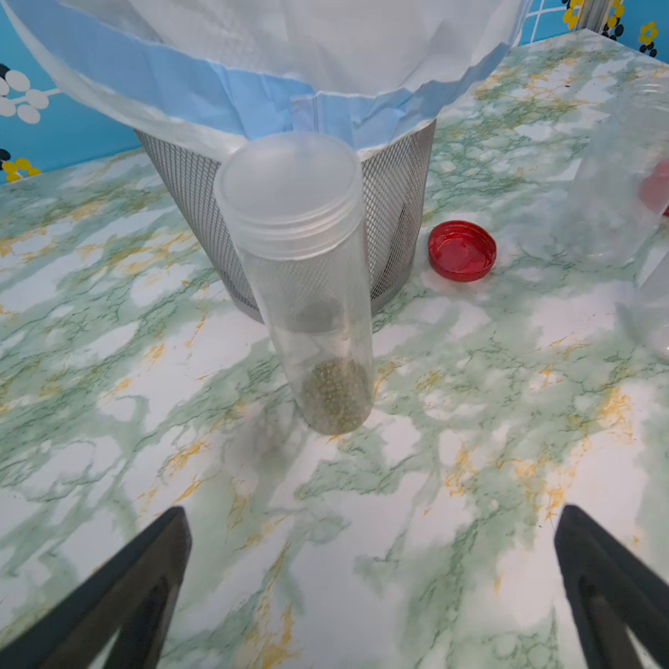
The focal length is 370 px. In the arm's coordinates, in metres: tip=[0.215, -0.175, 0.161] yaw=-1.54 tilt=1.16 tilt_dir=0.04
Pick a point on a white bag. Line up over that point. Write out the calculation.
White bag: at (211, 73)
Going straight down, the gripper lands at: (369, 590)
Gap right in the picture ≈ -0.059 m
Gap up in the picture ≈ 0.139 m
Picture right, in the arm's axes = (cos(yaw), sin(yaw)) = (cos(-1.54), sin(-1.54)) = (0.031, -1.000)
Picture up, in the arm's axes = (-sin(yaw), cos(yaw)) = (1.000, 0.031)
Move = gap right · picture right + gap up · picture up = -0.059 · (0.031, -1.000) + 0.139 · (1.000, 0.031) = (0.137, 0.063) m
Target = tip + move = (0.215, -0.175) + (0.137, 0.063) = (0.352, -0.112) m
Length of the move = √(0.137² + 0.063²) = 0.151 m
Lined up before the move (within 0.02 m)? 0.151 ≥ 0.02, so no
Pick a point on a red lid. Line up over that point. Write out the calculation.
Red lid: at (460, 242)
Going straight down, the gripper lands at: (369, 590)
Gap right in the picture ≈ 0.092 m
Gap up in the picture ≈ 0.264 m
Picture right, in the arm's axes = (cos(yaw), sin(yaw)) = (cos(-1.54), sin(-1.54)) = (0.031, -1.000)
Picture up, in the arm's axes = (-sin(yaw), cos(yaw)) = (1.000, 0.031)
Move = gap right · picture right + gap up · picture up = 0.092 · (0.031, -1.000) + 0.264 · (1.000, 0.031) = (0.267, -0.084) m
Target = tip + move = (0.215, -0.175) + (0.267, -0.084) = (0.482, -0.259) m
Length of the move = √(0.267² + (-0.084)²) = 0.280 m
Lined up before the move (within 0.02 m)? 0.280 ≥ 0.02, so no
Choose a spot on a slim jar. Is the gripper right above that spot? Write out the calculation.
Slim jar: at (638, 159)
Going straight down, the gripper lands at: (369, 590)
Gap right in the picture ≈ 0.207 m
Gap up in the picture ≈ 0.242 m
Picture right, in the arm's axes = (cos(yaw), sin(yaw)) = (cos(-1.54), sin(-1.54)) = (0.031, -1.000)
Picture up, in the arm's axes = (-sin(yaw), cos(yaw)) = (1.000, 0.031)
Move = gap right · picture right + gap up · picture up = 0.207 · (0.031, -1.000) + 0.242 · (1.000, 0.031) = (0.248, -0.199) m
Target = tip + move = (0.215, -0.175) + (0.248, -0.199) = (0.463, -0.374) m
Length of the move = √(0.248² + (-0.199)²) = 0.318 m
Lined up (within 0.02 m)? 0.318 ≥ 0.02, so no
